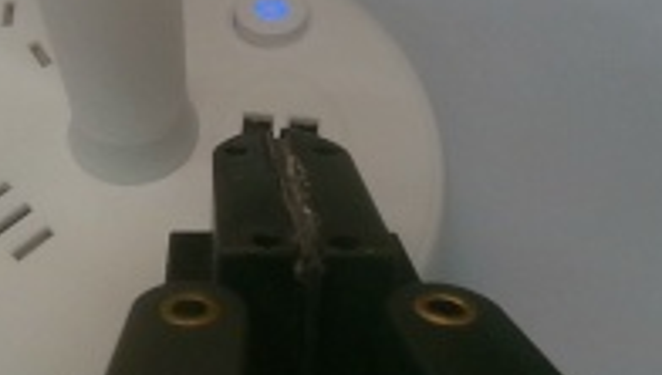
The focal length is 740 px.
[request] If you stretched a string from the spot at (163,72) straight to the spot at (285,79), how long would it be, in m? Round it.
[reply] Best guess: 0.04 metres.
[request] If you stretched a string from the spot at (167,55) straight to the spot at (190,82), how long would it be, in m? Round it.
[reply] Best guess: 0.03 metres.
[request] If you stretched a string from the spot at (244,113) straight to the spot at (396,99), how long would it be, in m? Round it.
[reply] Best guess: 0.03 metres.
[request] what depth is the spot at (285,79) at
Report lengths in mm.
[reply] Somewhere near 146 millimetres.
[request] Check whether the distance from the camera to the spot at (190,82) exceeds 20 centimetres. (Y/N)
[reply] N
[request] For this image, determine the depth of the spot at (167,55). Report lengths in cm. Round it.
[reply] Its depth is about 11 centimetres.
